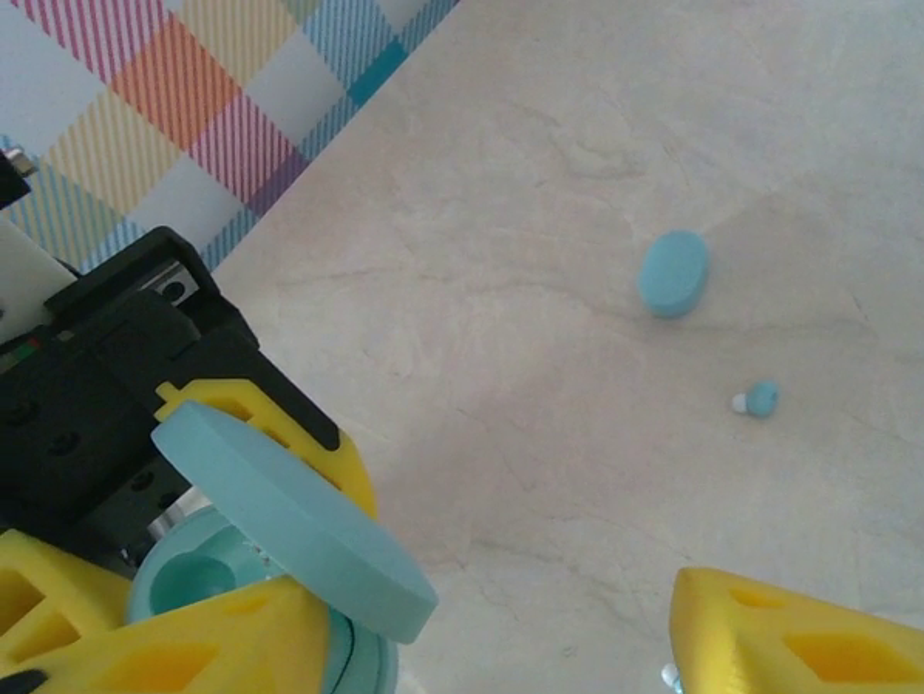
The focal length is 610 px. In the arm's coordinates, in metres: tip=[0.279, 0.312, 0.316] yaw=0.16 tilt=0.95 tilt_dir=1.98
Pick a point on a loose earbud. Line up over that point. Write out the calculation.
Loose earbud: at (756, 399)
Spot straight below the gripper: (670, 648)
Gap right in the image: about 0.071 m
Gap up in the image: about 0.138 m
Image right, in the arm's axes = (cos(yaw), sin(yaw)) = (cos(0.16), sin(0.16)) = (0.987, 0.159)
Image up, in the arm's axes = (-sin(yaw), cos(yaw)) = (-0.159, 0.987)
Move = gap right * image right + gap up * image up = 0.071 * (0.987, 0.159) + 0.138 * (-0.159, 0.987) = (0.048, 0.147) m
Target = tip + move = (0.279, 0.312) + (0.048, 0.147) = (0.327, 0.459) m
Length of the move = sqrt(0.048^2 + 0.147^2) = 0.155 m
Lined up to begin with (within 0.02 m)? 0.155 >= 0.02, so no
